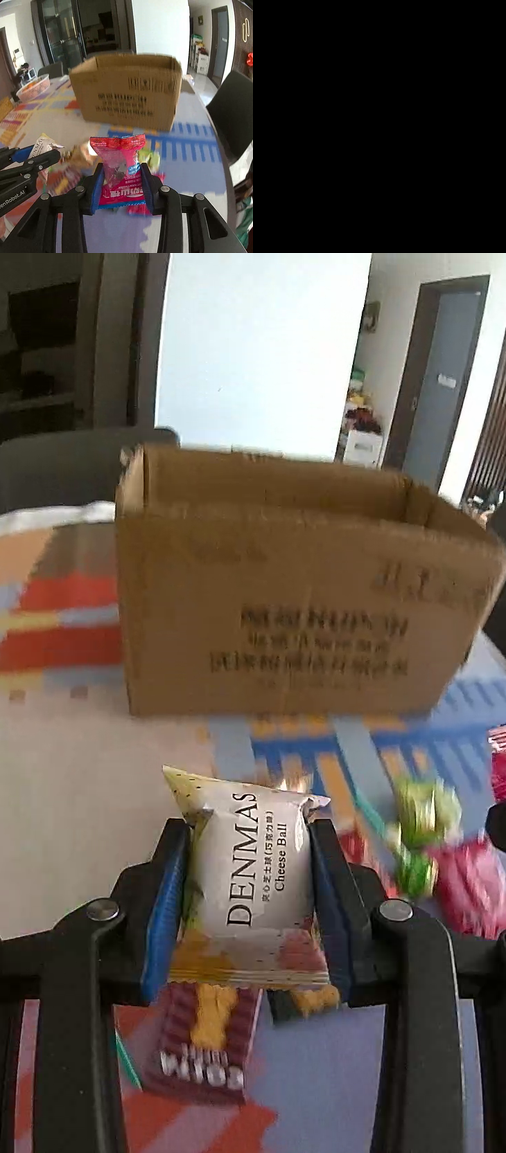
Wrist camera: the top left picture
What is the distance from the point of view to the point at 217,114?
596mm

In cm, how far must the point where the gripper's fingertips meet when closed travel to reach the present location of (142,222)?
11.2

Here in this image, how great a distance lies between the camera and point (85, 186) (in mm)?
72

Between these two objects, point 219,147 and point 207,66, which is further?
point 207,66

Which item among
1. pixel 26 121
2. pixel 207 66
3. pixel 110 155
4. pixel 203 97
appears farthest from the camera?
pixel 207 66

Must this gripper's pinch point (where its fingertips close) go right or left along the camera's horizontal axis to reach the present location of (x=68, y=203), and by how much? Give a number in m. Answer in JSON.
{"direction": "left", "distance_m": 0.031}

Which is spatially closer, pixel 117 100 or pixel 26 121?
pixel 117 100

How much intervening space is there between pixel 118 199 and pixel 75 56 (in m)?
1.940

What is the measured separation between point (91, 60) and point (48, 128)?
0.814 ft

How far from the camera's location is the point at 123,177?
3.94 inches

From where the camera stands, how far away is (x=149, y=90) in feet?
0.687

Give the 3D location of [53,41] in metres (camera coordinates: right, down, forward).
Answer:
(-1.136, -1.390, 1.292)

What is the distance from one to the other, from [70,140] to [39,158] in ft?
0.602

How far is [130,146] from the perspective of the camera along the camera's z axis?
4.53 inches

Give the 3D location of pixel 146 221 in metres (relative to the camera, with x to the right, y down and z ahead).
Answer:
(0.034, 0.149, 0.144)

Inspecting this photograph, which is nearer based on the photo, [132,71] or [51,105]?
[132,71]

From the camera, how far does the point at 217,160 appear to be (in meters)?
0.206

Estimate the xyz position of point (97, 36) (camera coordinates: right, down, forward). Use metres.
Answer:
(-0.860, -2.813, 2.879)

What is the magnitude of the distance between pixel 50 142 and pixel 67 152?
0.302ft

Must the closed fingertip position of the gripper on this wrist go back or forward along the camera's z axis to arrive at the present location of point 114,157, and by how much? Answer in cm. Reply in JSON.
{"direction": "back", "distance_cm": 2.0}

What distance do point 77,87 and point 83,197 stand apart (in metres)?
0.240

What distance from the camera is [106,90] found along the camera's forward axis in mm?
234

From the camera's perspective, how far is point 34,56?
4.432 ft

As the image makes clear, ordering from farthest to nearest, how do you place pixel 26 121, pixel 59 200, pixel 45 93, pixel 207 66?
1. pixel 207 66
2. pixel 45 93
3. pixel 26 121
4. pixel 59 200

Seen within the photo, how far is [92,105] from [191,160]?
254 mm

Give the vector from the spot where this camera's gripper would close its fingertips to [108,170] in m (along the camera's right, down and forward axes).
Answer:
(-0.013, -0.006, -0.025)

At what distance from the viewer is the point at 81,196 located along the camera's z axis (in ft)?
0.206
